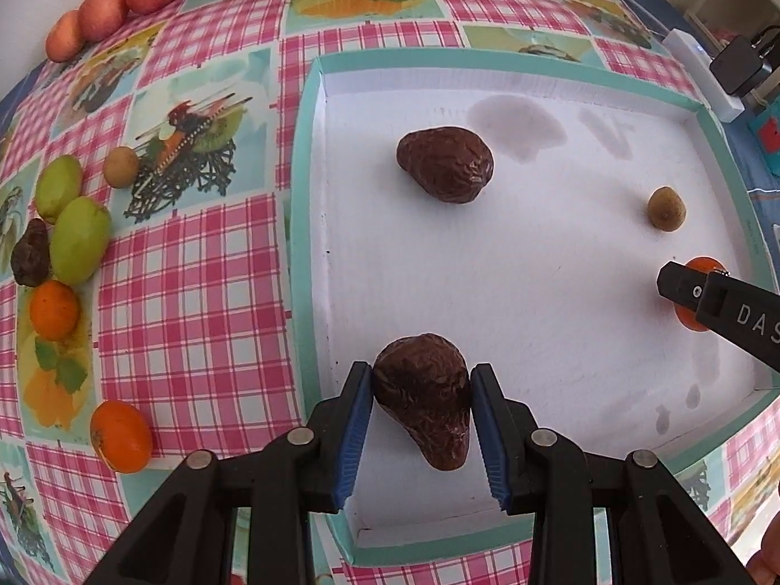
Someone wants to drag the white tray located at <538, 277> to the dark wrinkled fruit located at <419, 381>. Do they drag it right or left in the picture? left
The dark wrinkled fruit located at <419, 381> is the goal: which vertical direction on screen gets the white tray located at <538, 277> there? down
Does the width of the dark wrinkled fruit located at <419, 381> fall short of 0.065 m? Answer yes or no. yes
